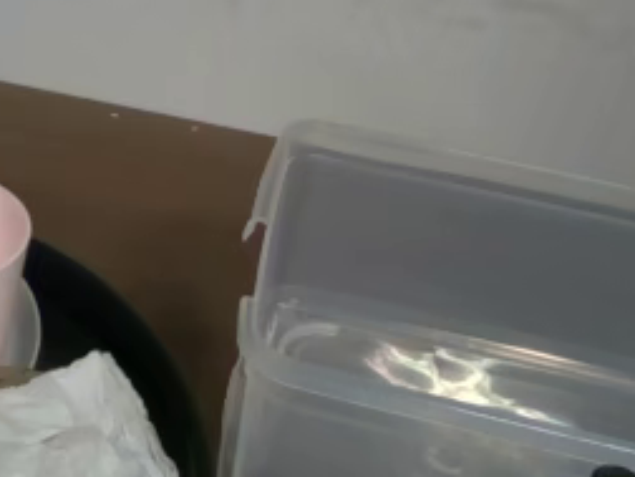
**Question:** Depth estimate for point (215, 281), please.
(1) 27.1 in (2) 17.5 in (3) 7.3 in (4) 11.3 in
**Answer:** 2

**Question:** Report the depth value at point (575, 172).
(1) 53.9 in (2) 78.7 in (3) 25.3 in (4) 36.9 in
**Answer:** 3

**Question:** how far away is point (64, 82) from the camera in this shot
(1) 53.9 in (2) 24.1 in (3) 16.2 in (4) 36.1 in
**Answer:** 2

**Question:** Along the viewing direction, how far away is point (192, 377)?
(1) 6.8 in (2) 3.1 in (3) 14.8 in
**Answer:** 3

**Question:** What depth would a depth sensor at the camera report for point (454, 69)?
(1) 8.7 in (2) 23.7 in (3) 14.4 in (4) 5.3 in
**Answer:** 2

